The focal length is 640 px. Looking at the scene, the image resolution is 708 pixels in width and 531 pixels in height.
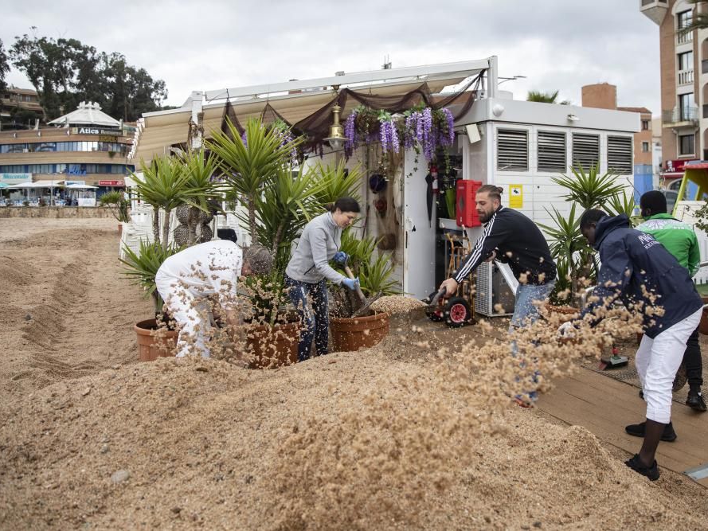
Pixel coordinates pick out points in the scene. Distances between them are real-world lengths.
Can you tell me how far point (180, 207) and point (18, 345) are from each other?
2.46m

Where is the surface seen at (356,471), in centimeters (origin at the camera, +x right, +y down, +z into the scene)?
(1, 100, 312)

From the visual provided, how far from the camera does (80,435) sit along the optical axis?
399 cm

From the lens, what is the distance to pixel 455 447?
3.18 m

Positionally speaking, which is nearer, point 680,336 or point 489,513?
point 489,513

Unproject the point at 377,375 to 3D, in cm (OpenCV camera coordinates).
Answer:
(17, 79, 459)

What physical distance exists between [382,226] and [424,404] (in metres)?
7.15

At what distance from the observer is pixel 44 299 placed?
11094 millimetres

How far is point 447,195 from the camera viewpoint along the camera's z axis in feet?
29.9

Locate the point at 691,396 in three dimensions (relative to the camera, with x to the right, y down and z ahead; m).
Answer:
(2.67, 1.04, 5.05)

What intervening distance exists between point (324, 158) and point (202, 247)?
5814 mm

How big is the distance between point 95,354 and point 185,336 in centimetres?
292

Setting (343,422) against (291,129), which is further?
(291,129)

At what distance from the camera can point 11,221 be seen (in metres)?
38.6

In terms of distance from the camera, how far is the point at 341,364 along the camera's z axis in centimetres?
528

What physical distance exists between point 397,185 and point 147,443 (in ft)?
20.6

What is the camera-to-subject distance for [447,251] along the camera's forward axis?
928 centimetres

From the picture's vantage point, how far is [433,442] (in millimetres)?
3094

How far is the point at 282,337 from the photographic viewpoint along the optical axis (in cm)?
600

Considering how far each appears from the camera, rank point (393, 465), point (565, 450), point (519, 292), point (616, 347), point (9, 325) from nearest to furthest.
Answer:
point (393, 465) → point (565, 450) → point (519, 292) → point (616, 347) → point (9, 325)

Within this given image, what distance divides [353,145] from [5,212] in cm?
4156

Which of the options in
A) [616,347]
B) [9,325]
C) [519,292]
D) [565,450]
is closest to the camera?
[565,450]

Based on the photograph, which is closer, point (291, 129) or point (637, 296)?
point (637, 296)
